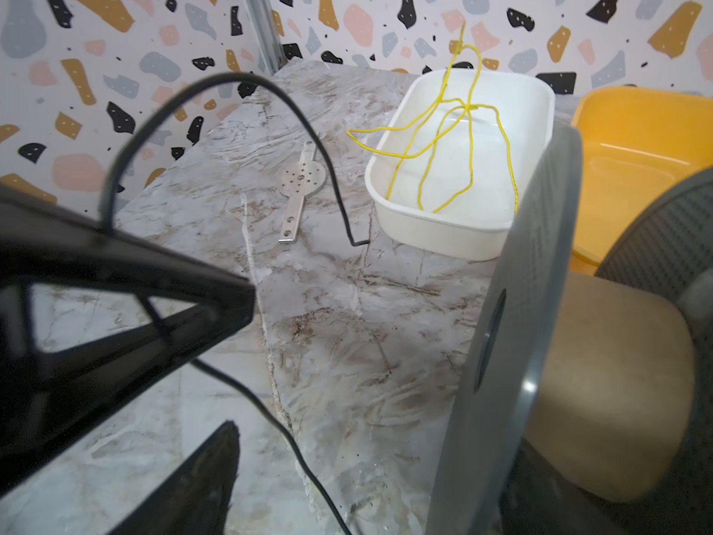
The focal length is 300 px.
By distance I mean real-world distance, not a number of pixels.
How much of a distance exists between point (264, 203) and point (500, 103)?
32.7 cm

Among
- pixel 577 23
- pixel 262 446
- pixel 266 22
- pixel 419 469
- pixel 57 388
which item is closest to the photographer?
pixel 57 388

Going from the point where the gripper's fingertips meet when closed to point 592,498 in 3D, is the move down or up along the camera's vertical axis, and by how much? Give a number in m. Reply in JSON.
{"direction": "down", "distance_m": 0.034}

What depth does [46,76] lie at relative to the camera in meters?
0.376

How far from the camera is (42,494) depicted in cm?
24.3

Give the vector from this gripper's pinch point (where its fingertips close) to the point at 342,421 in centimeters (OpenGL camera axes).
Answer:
(-1.2, -6.5, -14.6)

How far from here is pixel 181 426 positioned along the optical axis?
0.256 m

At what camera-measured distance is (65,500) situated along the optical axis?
23.9cm

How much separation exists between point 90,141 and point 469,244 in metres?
0.523

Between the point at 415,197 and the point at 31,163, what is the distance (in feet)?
1.580

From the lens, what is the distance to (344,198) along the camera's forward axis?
1.234 ft

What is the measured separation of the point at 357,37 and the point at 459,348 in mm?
540

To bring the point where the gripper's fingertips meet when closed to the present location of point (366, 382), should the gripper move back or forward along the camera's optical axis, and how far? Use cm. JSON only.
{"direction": "forward", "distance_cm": 15.9}

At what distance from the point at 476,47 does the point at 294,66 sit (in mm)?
338

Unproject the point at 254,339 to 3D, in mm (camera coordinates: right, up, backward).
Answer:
(-97, -64, -290)

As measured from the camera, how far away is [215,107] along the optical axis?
0.571 meters

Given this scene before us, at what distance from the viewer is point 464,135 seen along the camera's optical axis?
0.405 metres

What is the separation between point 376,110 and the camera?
47.2 cm

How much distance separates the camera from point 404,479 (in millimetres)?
215

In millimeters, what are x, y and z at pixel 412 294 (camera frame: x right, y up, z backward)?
(55, -24, -292)

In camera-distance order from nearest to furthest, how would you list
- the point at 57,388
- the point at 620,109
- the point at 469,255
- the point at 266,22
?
the point at 57,388 < the point at 469,255 < the point at 620,109 < the point at 266,22

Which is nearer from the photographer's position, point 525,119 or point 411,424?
point 411,424

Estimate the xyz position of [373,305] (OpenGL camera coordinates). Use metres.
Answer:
(0.016, -0.034, -0.291)

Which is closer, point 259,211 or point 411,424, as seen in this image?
point 411,424

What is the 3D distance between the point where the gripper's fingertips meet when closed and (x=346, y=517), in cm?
15.9

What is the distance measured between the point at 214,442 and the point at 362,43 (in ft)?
2.052

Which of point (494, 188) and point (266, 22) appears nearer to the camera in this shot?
point (494, 188)
